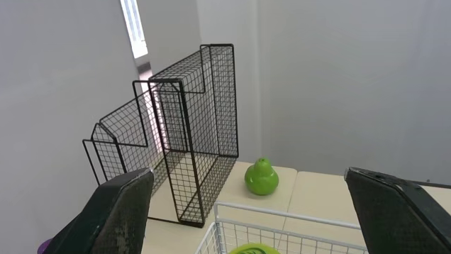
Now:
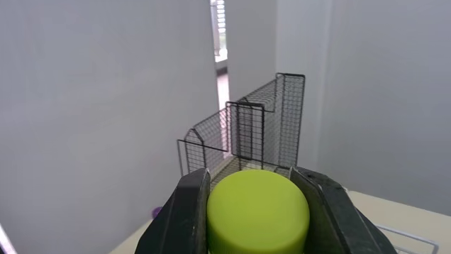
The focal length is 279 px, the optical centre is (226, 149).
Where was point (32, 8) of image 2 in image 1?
out of view
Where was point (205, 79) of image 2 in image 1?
[119, 63]
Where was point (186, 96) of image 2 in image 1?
[94, 85]
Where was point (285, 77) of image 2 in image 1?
[210, 49]
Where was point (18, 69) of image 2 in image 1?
out of view
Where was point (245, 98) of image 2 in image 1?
[159, 74]
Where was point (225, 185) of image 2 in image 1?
moved
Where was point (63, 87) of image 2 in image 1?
out of view
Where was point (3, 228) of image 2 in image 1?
out of view
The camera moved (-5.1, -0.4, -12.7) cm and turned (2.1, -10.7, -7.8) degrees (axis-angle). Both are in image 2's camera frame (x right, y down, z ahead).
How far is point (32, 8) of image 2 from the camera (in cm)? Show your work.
Match in image 1: out of view, so can't triangulate
Depth by eye ≈ 51.8 cm
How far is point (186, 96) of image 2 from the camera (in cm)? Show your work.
Match in image 1: (94, 85)
Lens distortion: small
With the camera's turn undone = (94, 85) rotated by (-2.1, 10.7, 7.8) degrees = (162, 87)
Parallax in x = 162 - 186 = -24 px
Pixels from centre = 162 - 226 = -64 px
Depth = (focal length * move right - pixels from centre * move ahead) / parallax = (279 * (-5.1) - (-64) * (-12.7)) / (-24) = (-1422.9 - 812.8) / (-24) = -2235.7 / (-24) = 93.2 cm
